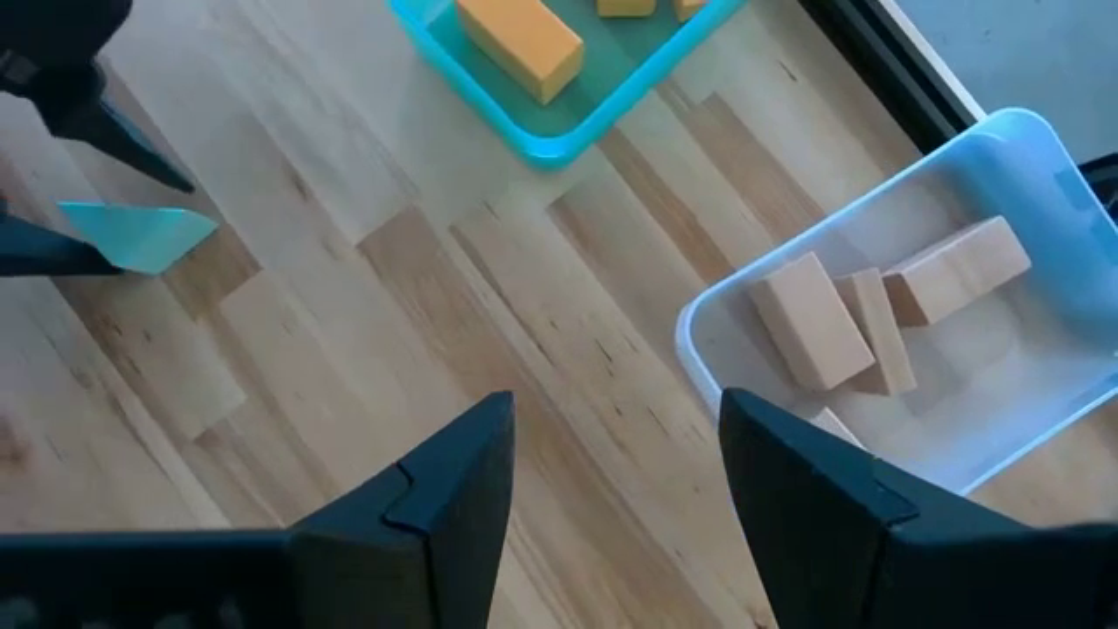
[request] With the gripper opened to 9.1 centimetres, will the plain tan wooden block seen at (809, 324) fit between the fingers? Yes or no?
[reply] Yes
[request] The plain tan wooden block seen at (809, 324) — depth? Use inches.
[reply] 10.5
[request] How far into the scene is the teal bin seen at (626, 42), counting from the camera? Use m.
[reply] 0.306
